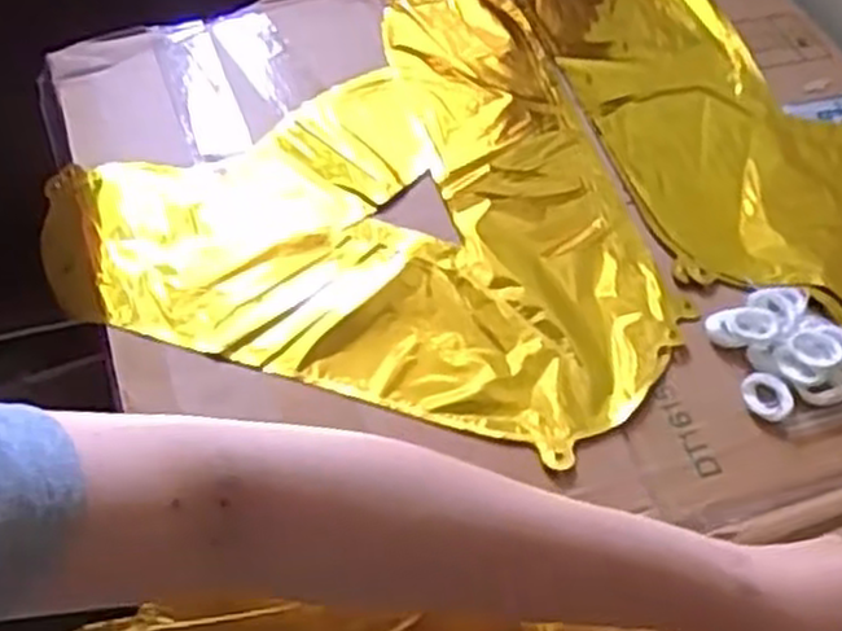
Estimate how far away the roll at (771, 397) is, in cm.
52.5
